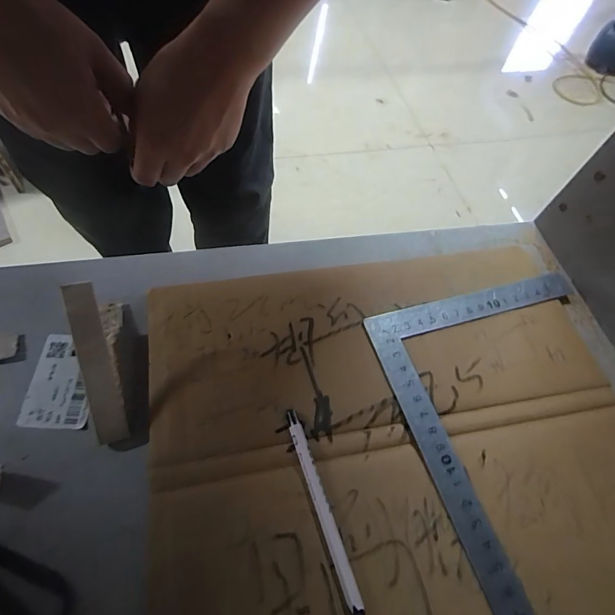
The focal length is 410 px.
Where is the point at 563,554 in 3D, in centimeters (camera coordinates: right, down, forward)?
(13.5, 13.0, 24.1)

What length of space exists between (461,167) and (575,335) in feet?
3.890

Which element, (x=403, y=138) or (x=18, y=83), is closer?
(x=18, y=83)

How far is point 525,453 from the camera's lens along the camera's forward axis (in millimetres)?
264

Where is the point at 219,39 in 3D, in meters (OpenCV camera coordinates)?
(-0.059, -0.180, 0.256)

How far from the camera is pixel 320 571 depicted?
0.219m

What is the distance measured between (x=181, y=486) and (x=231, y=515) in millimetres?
31

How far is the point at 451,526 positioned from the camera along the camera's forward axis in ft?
0.780

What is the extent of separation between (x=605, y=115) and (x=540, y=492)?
5.725 ft

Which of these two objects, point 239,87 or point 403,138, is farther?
point 403,138

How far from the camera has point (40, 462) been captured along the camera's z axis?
22.8 centimetres

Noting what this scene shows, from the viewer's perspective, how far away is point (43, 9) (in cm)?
22.5

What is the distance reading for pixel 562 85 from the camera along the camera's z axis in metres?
1.634

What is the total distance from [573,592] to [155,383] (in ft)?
0.825

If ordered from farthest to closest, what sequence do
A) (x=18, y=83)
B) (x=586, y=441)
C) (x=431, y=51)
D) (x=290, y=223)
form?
(x=431, y=51) > (x=290, y=223) > (x=586, y=441) > (x=18, y=83)

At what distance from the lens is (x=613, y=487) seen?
0.864 feet

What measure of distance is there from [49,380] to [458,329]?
27.5cm

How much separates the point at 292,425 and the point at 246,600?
0.279ft

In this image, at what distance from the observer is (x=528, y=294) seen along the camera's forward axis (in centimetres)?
32.1

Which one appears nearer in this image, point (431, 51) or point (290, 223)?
point (290, 223)

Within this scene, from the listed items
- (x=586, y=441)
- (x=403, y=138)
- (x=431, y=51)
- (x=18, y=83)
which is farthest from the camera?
(x=431, y=51)

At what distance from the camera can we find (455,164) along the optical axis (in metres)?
1.356

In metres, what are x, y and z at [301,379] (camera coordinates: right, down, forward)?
(-0.005, 0.045, 0.265)
